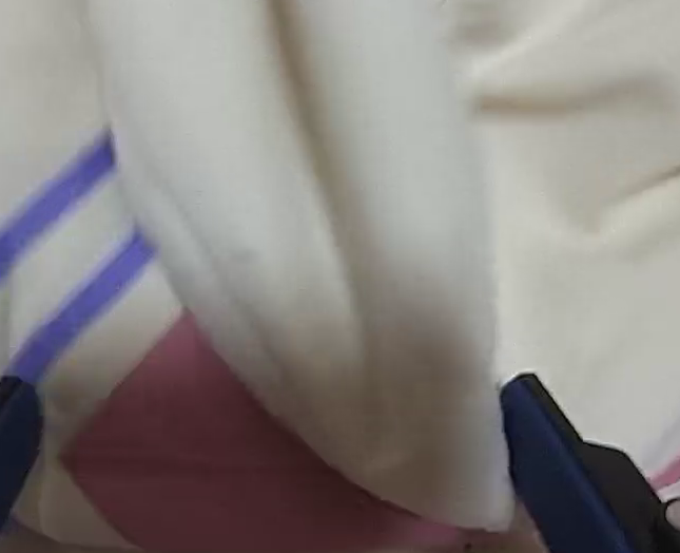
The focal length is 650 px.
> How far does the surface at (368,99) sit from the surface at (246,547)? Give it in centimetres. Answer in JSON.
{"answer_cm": 9.1}
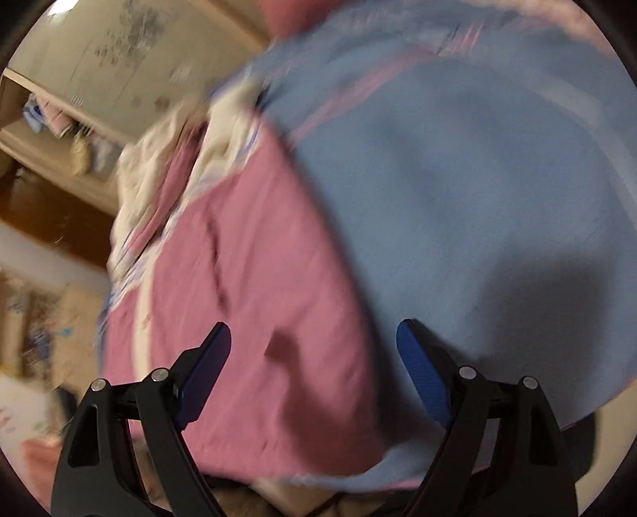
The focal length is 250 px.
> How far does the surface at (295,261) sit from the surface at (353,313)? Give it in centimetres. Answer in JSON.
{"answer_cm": 4.5}
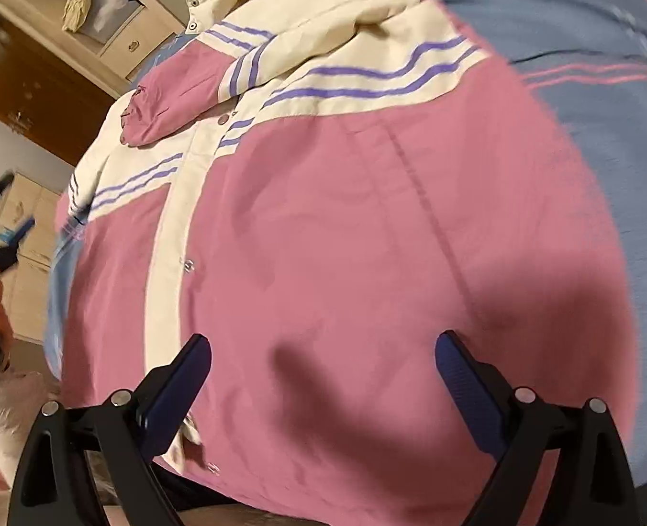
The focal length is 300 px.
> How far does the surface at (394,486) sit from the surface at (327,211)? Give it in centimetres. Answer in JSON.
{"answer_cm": 15.8}
